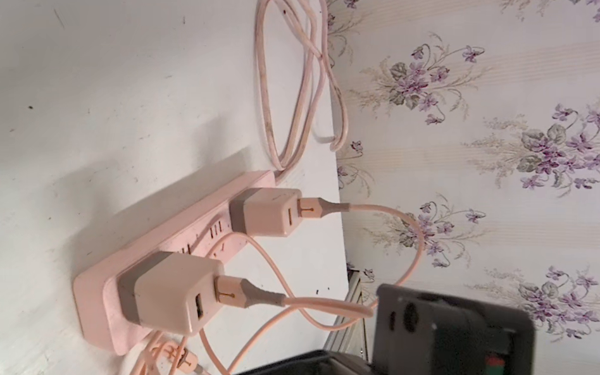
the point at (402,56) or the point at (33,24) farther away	The point at (402,56)
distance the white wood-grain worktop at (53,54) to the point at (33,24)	1.6 centimetres
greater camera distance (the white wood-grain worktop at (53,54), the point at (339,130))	The point at (339,130)
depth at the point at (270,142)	44.1 centimetres
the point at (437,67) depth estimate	70.1 centimetres
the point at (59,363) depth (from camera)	20.5 centimetres
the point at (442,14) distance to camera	67.6 centimetres
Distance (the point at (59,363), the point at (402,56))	63.6 centimetres
